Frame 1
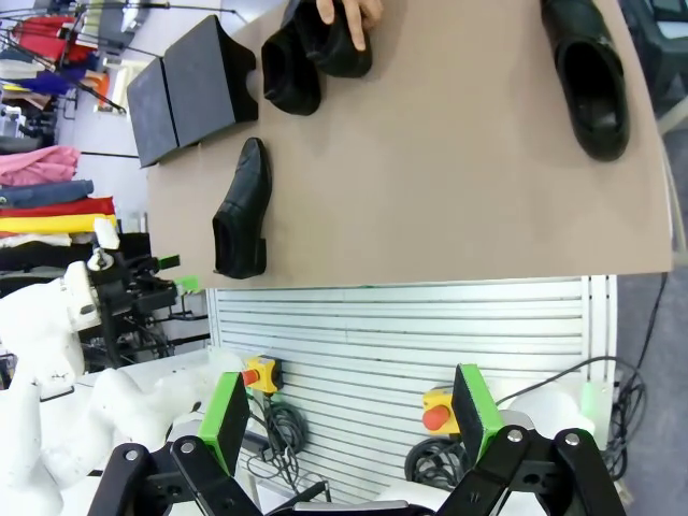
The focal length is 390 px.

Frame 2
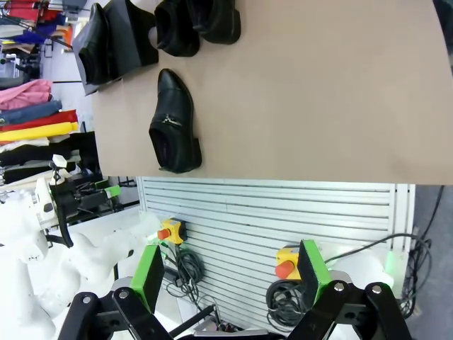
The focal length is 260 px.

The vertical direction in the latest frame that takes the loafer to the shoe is down.
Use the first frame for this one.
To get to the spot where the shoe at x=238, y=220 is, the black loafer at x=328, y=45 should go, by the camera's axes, 165 mm to the left, 244 mm down and 162 mm forward.
